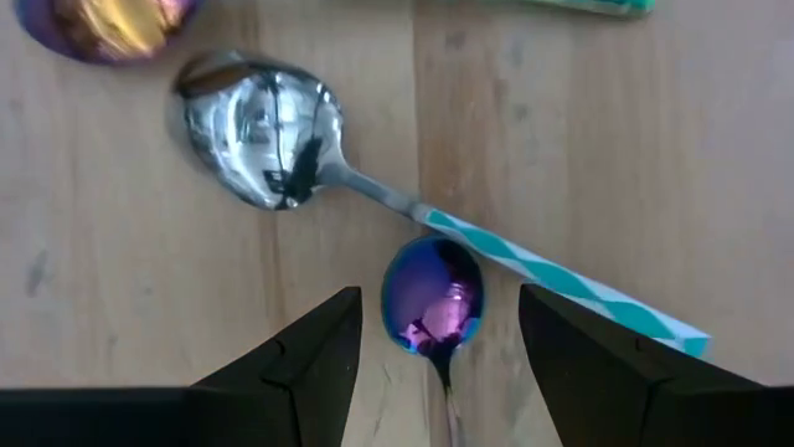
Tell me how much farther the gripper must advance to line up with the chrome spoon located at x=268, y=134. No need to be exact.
Approx. 16mm.

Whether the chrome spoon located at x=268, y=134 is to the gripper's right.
nope

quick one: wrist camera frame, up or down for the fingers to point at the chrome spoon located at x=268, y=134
It's up.

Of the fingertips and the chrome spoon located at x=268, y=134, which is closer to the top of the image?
The chrome spoon located at x=268, y=134 is nearer the top of the image than the fingertips.

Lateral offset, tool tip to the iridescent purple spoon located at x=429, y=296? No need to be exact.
It comes to 2mm left.

